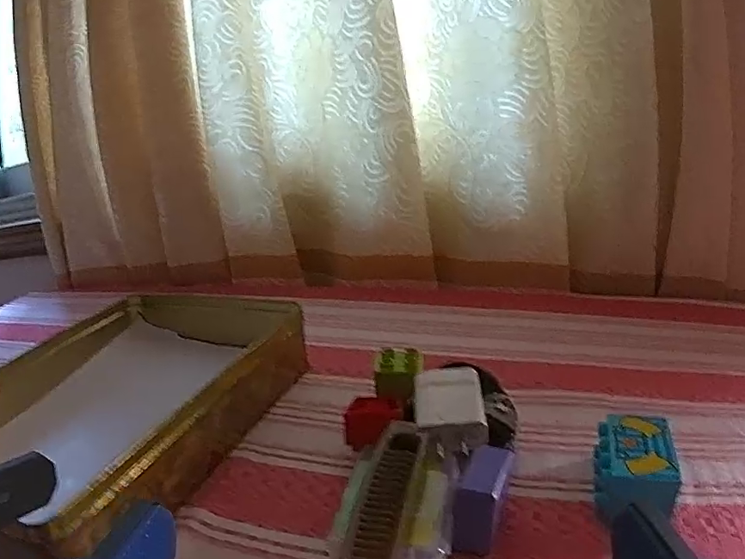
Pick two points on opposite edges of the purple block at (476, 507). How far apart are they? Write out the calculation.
Real size ≈ 5.2 cm
Endpoints: (465, 552), (491, 447)
Size in pixels = √((491 - 465)² + (552 - 447)²) = 108 px
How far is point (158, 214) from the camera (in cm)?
61.5
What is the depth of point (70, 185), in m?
0.612
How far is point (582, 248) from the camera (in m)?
0.556
